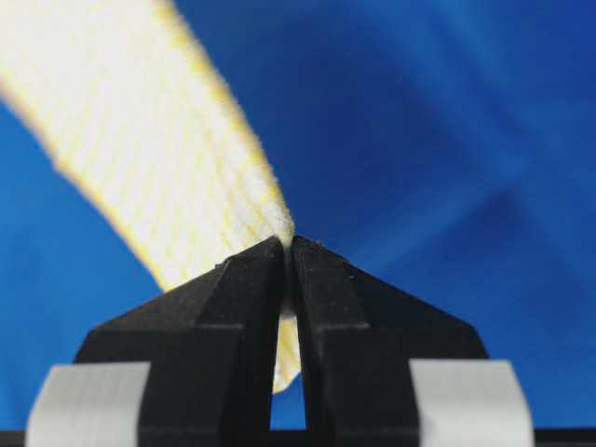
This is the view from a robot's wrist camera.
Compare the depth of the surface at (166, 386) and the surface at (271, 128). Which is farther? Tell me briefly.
It's the surface at (271, 128).

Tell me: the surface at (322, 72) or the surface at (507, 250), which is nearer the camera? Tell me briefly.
The surface at (507, 250), it seems.

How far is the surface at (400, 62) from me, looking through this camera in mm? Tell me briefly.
Roughly 314 mm.

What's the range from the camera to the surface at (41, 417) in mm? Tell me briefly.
Somewhere near 67 mm.

